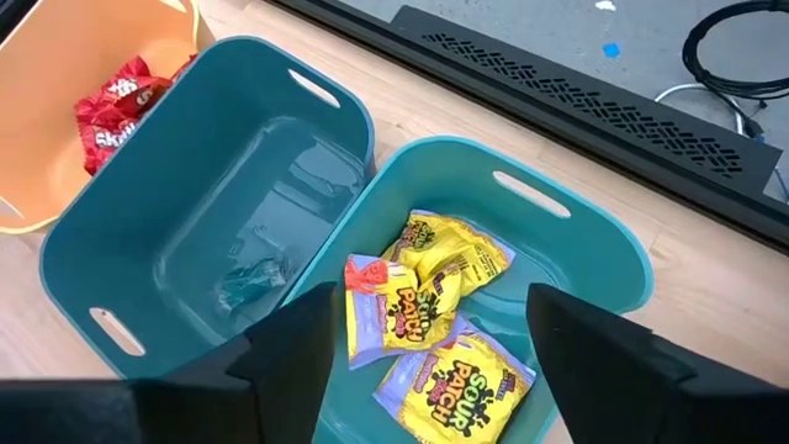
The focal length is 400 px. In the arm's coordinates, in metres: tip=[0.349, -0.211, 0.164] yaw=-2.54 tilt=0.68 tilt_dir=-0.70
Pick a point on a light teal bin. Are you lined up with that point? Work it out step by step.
Light teal bin: at (582, 253)
Where the gripper would land if lowered vertically: (463, 322)
Offset right in the picture ≈ 0.069 m
Offset up in the picture ≈ 0.035 m
Picture right, in the arm's axes = (cos(yaw), sin(yaw)) = (cos(-2.54), sin(-2.54)) = (-0.824, -0.566)
Picture up, in the arm's axes = (-sin(yaw), cos(yaw)) = (0.566, -0.824)
Move = offset right × picture right + offset up × picture up = 0.069 × (-0.824, -0.566) + 0.035 × (0.566, -0.824) = (-0.037, -0.068) m
New position = tip + move = (0.349, -0.211) + (-0.037, -0.068) = (0.312, -0.279) m
Length of the move = √((-0.037)² + (-0.068)²) = 0.077 m
Lined up (within 0.02 m)? 0.077 ≥ 0.02, so no
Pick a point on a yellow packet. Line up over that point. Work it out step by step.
Yellow packet: at (439, 241)
Where the gripper would land if lowered vertically: (463, 322)
Offset right in the picture ≈ -0.012 m
Offset up in the picture ≈ 0.048 m
Picture right, in the arm's axes = (cos(yaw), sin(yaw)) = (cos(-2.54), sin(-2.54)) = (-0.824, -0.566)
Picture up, in the arm's axes = (-sin(yaw), cos(yaw)) = (0.566, -0.824)
Move = offset right × picture right + offset up × picture up = -0.012 × (-0.824, -0.566) + 0.048 × (0.566, -0.824) = (0.037, -0.033) m
New position = tip + move = (0.349, -0.211) + (0.037, -0.033) = (0.386, -0.244) m
Length of the move = √(0.037² + (-0.033)²) = 0.050 m
Lined up before the move (within 0.02 m)? 0.050 ≥ 0.02, so no
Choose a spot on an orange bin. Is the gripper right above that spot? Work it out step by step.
Orange bin: at (75, 38)
Where the gripper would land if lowered vertically: (463, 322)
Offset right in the picture ≈ -0.305 m
Offset up in the picture ≈ 0.229 m
Picture right, in the arm's axes = (cos(yaw), sin(yaw)) = (cos(-2.54), sin(-2.54)) = (-0.824, -0.566)
Picture up, in the arm's axes = (-sin(yaw), cos(yaw)) = (0.566, -0.824)
Move = offset right × picture right + offset up × picture up = -0.305 × (-0.824, -0.566) + 0.229 × (0.566, -0.824) = (0.381, -0.016) m
New position = tip + move = (0.349, -0.211) + (0.381, -0.016) = (0.730, -0.227) m
Length of the move = √(0.381² + (-0.016)²) = 0.381 m
Lined up (within 0.02 m)? 0.381 ≥ 0.02, so no
